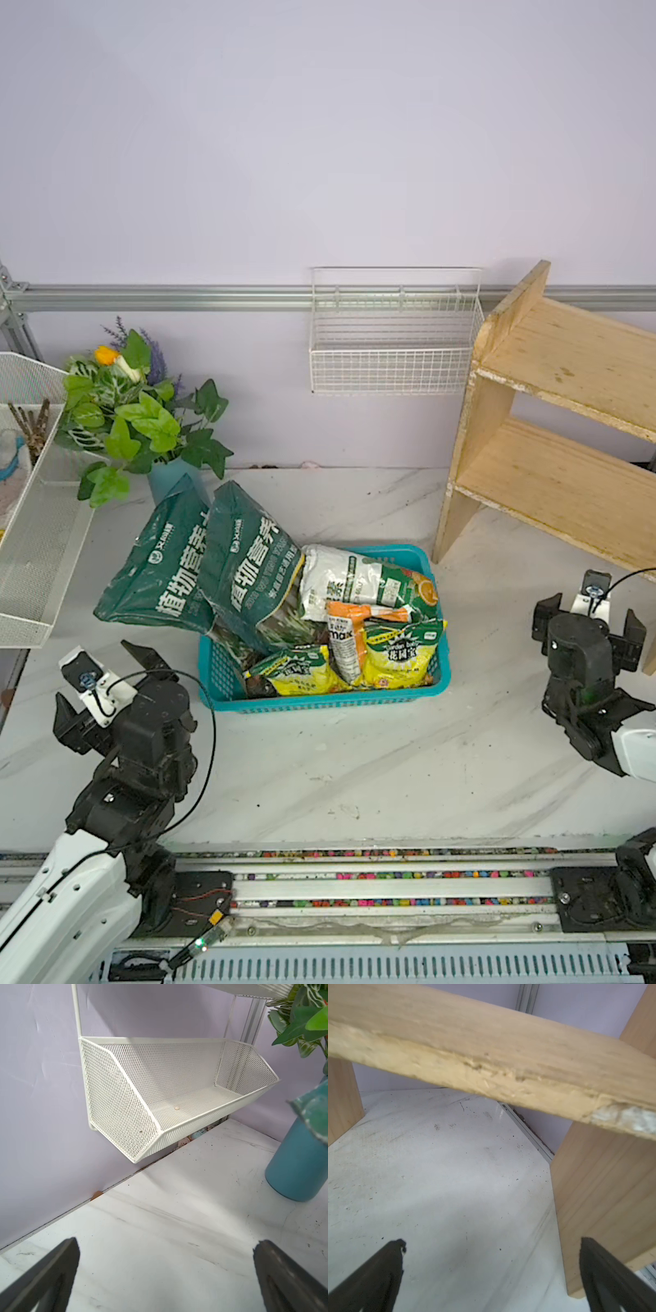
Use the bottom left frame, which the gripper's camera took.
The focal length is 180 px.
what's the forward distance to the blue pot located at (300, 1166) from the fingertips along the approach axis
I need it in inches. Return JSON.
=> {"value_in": 8.5}
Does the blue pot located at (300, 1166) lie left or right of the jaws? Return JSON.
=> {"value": "right"}
